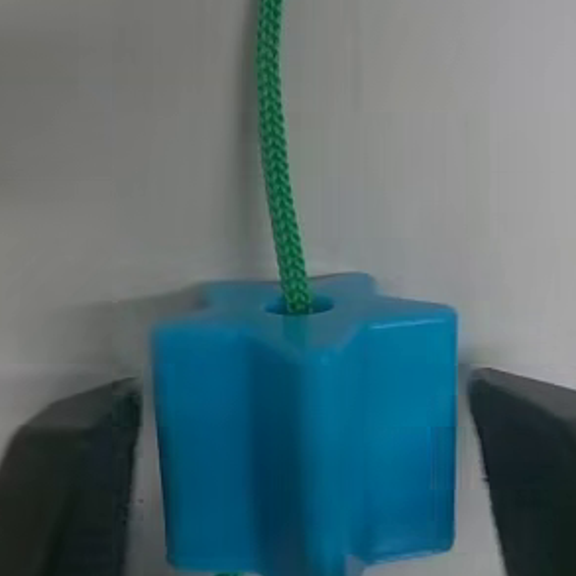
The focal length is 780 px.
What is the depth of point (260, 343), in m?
0.083
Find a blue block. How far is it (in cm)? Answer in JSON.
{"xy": [305, 425], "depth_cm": 7.8}
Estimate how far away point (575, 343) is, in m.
0.105
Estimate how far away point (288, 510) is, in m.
0.082
